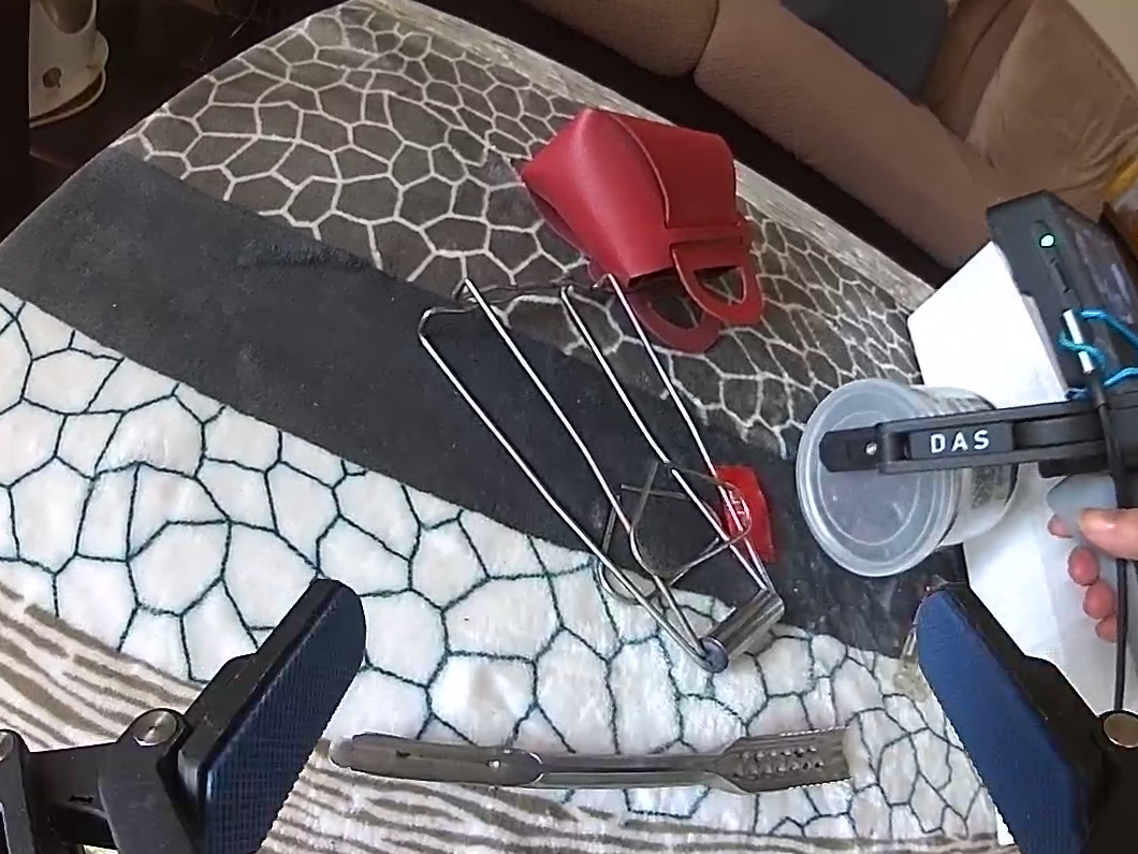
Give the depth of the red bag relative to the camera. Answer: approximately 0.299 m
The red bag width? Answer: approximately 0.136 m
